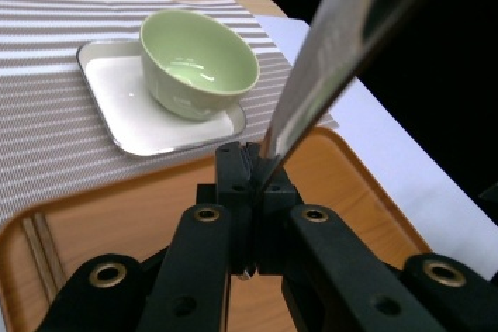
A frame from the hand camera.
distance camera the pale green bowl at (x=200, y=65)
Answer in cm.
35.4 cm
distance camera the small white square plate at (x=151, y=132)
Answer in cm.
29.9 cm
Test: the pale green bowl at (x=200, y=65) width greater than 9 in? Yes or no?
No
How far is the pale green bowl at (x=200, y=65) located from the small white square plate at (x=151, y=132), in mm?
110 mm
